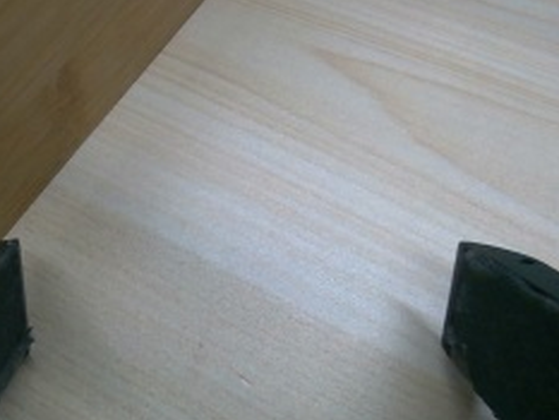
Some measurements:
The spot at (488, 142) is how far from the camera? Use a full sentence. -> The camera is separated from the spot at (488, 142) by 5.4 in.
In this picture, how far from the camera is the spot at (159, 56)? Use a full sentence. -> In camera coordinates, the spot at (159, 56) has a depth of 5.4 in.
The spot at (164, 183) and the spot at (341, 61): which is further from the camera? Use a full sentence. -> Comparing the spot at (164, 183) with the spot at (341, 61), the object at greater depth is the spot at (341, 61).
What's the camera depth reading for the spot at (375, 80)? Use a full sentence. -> In this image, the depth of the spot at (375, 80) is roughly 5.6 in.
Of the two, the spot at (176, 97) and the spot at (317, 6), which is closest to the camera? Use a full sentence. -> Comparing the spot at (176, 97) with the spot at (317, 6), the nearer to the camera is the spot at (176, 97).
